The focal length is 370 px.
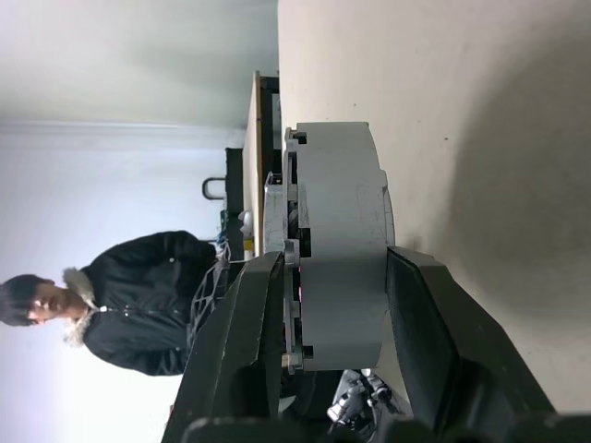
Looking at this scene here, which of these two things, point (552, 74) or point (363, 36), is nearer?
point (552, 74)

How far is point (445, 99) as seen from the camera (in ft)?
0.545

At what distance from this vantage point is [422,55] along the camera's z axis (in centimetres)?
18.5

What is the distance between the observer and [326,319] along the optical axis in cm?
10.2

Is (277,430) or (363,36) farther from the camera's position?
(363,36)

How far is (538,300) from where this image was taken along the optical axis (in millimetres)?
115

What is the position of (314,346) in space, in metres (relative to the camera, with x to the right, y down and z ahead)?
(0.006, 0.036, 0.105)

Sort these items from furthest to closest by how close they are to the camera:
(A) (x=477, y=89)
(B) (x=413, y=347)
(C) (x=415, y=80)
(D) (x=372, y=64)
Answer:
1. (D) (x=372, y=64)
2. (C) (x=415, y=80)
3. (A) (x=477, y=89)
4. (B) (x=413, y=347)

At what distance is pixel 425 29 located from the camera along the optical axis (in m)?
0.182

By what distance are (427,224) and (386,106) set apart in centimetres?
9.0

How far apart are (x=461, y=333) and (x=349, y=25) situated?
29.8cm

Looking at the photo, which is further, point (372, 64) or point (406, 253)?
point (372, 64)

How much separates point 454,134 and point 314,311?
4.25 inches

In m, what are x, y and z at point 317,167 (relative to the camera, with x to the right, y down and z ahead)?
(0.007, -0.016, 0.108)

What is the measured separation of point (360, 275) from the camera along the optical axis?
0.315 feet

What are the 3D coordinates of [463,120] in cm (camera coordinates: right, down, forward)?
(7.2, -4.3, 15.3)

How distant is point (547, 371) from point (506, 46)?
111 millimetres

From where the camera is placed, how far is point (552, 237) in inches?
4.29

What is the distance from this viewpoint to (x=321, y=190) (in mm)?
102

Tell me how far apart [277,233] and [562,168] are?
0.282 feet

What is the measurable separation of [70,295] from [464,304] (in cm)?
128.9

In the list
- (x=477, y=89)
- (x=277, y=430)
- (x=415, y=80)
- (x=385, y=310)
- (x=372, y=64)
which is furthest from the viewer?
(x=372, y=64)

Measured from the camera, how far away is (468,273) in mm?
150
